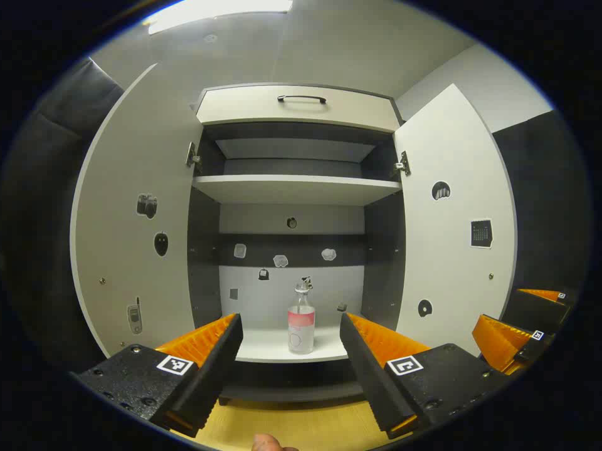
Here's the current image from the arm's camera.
I want to know how far pixel 230,240 is from the camera. I need it in metres. Format: JSON -> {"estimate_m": 0.602}
Let me know the depth of the cabinet shelf at 268,347. I need it in metres. Format: JSON -> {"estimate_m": 0.392}
i need the depth for pixel 424,138
I need it in metres. Format: JSON -> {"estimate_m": 0.309}
Which one is farther, camera-wise: pixel 320,341 or pixel 137,170? Format: JSON -> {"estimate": "pixel 320,341"}
What is the Euclidean distance between pixel 273,352 and the cabinet shelf at 268,347 in metres? Format: JSON -> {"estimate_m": 0.030}
distance pixel 424,138 and pixel 137,170
I need it in metres. Format: JSON -> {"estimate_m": 0.489}
Tell me the distance from the viewpoint to pixel 402,135. I need it in metres. Format: JSON -> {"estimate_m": 0.381}
Pixel 273,352 is how far from the camera in metres? Format: JSON -> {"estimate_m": 0.367}
